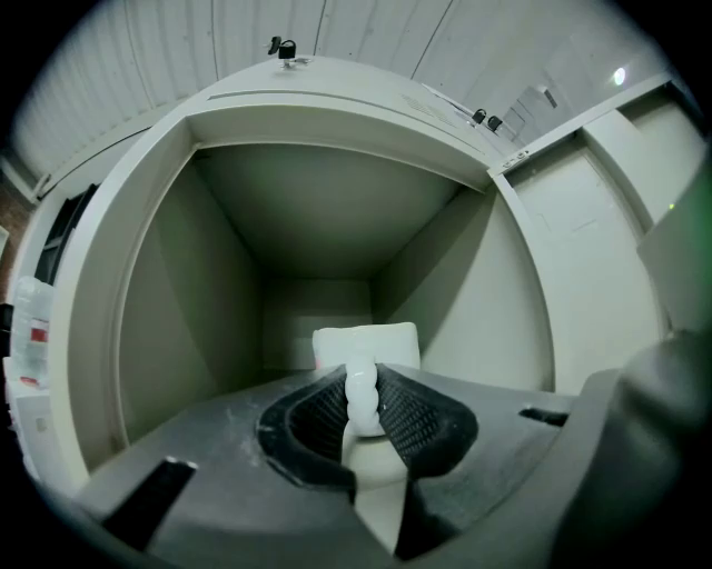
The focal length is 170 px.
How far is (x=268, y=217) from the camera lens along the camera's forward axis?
17.9cm

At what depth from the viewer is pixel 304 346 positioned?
1.260 feet

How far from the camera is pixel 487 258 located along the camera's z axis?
0.145 m

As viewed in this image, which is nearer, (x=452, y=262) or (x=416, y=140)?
(x=416, y=140)

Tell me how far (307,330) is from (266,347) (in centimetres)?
10.8

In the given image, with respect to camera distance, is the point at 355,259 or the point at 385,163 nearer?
the point at 385,163

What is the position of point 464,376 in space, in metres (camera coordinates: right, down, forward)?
(0.127, 0.110, 0.163)

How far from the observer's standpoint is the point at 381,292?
1.323 feet

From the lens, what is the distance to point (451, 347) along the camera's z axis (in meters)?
0.190

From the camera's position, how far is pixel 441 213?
0.681 feet

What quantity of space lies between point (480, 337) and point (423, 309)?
106 mm

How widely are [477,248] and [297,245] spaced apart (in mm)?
248

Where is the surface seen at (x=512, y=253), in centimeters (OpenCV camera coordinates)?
(14.0, -2.6, 11.8)

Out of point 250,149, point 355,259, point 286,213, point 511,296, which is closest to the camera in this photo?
point 250,149

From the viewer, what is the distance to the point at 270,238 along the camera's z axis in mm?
227

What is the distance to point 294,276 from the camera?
1.314ft

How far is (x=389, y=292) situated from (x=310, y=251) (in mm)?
186

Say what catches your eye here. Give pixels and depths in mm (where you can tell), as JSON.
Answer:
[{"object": "locker", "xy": [167, 311]}, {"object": "mug", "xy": [366, 342], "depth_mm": 127}]
